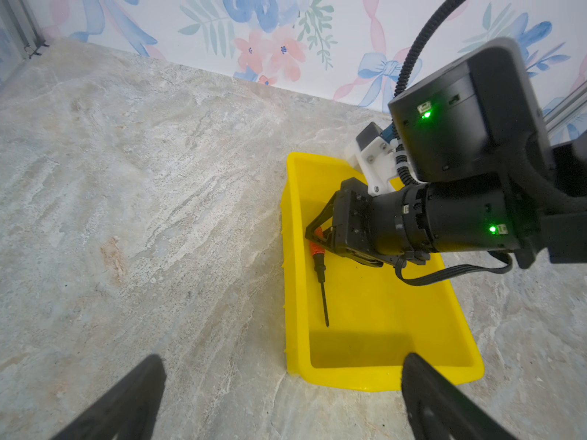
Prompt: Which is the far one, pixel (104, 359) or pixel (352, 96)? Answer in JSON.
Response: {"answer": "pixel (352, 96)"}

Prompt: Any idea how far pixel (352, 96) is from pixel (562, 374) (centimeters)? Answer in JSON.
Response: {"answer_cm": 56}

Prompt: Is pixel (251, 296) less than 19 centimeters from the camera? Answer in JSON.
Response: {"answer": false}

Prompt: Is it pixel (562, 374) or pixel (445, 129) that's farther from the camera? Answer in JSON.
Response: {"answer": "pixel (562, 374)"}

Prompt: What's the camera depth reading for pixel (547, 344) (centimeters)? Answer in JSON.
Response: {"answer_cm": 35}

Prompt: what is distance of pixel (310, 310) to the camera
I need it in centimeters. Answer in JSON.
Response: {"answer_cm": 28}

